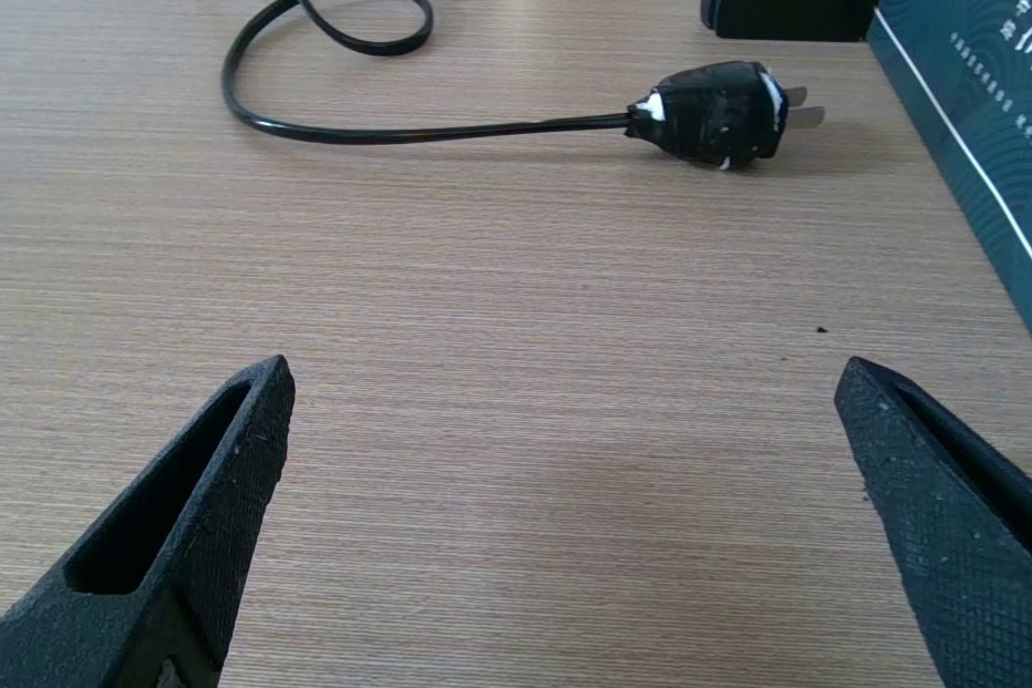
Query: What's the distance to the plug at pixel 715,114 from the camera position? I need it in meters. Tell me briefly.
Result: The range from the camera to the plug at pixel 715,114 is 0.215 meters.
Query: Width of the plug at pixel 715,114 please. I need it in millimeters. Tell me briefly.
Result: Edge to edge, the plug at pixel 715,114 spans 32 millimeters.
